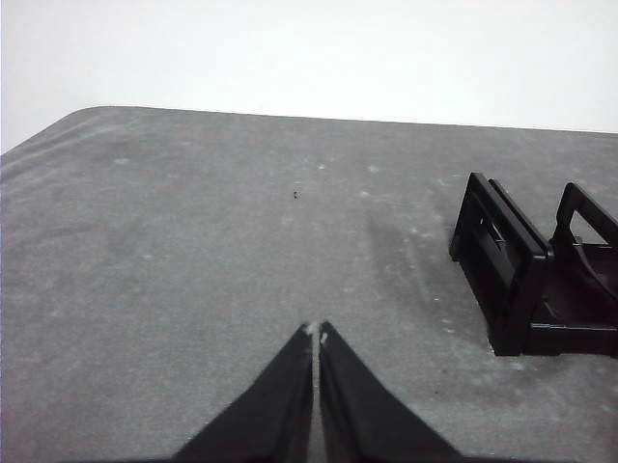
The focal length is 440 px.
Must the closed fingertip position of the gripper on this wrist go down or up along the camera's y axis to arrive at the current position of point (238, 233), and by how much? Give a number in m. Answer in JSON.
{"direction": "up", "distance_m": 0.028}

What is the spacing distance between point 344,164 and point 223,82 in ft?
0.88

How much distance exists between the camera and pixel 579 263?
349 mm

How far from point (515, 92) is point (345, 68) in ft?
0.89

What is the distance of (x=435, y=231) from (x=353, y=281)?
0.12m

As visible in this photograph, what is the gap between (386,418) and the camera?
76mm

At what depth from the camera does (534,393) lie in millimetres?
265

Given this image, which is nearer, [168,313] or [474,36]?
[168,313]

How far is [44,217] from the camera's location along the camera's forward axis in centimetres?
40.7

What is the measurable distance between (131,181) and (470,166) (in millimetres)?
414

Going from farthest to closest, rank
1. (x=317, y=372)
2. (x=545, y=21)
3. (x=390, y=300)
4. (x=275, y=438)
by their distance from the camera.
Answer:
(x=545, y=21) > (x=390, y=300) > (x=317, y=372) > (x=275, y=438)

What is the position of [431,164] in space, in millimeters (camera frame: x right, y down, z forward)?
(149, -88, 572)

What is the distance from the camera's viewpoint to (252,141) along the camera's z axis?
0.61 meters

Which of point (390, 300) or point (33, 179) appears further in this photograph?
point (33, 179)

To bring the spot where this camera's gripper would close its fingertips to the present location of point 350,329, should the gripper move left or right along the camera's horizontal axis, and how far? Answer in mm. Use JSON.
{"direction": "right", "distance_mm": 22}

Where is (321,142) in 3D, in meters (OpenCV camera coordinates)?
(0.007, -0.128, 0.623)

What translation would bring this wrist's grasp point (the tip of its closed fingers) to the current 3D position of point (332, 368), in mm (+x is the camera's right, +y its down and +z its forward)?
(2, 0, -29)

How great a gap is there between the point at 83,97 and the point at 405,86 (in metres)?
0.51

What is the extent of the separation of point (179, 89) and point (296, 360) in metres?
0.68

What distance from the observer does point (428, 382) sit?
0.27 m

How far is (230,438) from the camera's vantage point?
0.07 meters

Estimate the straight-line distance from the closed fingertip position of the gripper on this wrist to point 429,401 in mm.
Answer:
163

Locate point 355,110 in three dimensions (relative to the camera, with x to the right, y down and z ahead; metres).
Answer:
(0.064, -0.198, 0.712)

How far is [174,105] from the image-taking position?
0.71 m

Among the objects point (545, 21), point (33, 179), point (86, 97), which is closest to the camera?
point (33, 179)

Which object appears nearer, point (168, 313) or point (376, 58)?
point (168, 313)

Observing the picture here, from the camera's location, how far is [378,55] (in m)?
0.67
